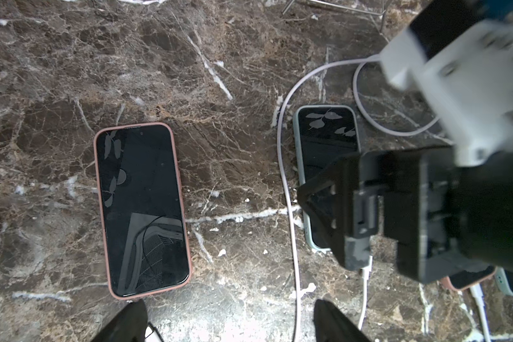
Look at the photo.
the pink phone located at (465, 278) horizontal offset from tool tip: 27 centimeters to the right.
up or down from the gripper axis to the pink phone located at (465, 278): Down.
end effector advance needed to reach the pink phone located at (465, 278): 11 centimeters.
